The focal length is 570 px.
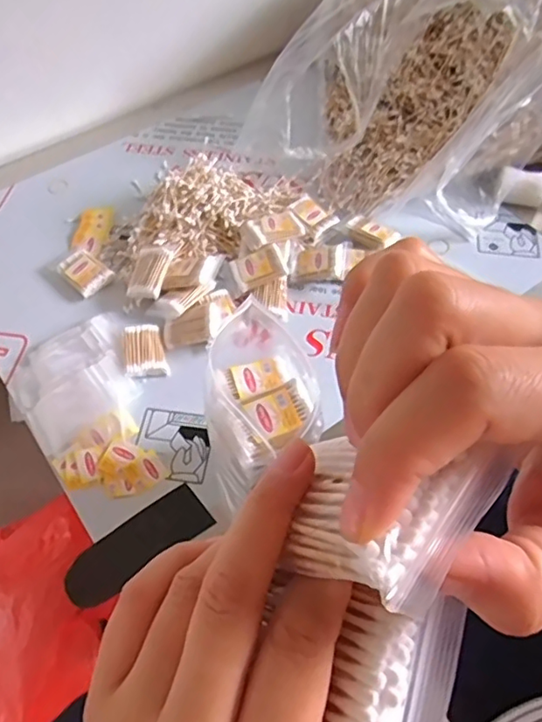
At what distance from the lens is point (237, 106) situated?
3.510 ft

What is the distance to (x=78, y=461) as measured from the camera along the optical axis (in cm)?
68.1

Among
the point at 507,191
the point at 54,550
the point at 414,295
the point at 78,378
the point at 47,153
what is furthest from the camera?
the point at 47,153

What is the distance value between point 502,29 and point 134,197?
66.0cm

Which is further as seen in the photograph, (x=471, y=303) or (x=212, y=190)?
(x=212, y=190)

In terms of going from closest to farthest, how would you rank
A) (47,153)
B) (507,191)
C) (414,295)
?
(414,295) → (507,191) → (47,153)

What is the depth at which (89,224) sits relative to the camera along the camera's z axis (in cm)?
90.9

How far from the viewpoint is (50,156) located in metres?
1.043

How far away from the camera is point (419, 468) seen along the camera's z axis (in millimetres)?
126

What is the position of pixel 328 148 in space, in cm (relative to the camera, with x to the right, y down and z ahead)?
(9.9, -36.9, 98.8)

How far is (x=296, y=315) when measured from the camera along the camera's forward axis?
80.9 cm

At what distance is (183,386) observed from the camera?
0.753 meters

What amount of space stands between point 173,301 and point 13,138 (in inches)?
19.13

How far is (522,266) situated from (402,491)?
86.0cm

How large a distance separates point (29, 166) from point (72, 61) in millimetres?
196

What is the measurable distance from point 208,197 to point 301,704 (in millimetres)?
788

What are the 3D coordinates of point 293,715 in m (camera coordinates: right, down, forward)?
(0.006, 0.093, 0.149)

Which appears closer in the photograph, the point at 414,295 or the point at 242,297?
the point at 414,295

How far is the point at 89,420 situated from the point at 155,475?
0.111 m

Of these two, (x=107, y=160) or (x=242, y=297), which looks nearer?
(x=242, y=297)

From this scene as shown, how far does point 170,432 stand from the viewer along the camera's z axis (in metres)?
0.715

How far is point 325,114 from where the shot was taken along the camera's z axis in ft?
3.465

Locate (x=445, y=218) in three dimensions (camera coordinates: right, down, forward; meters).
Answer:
(0.278, -0.226, 0.908)
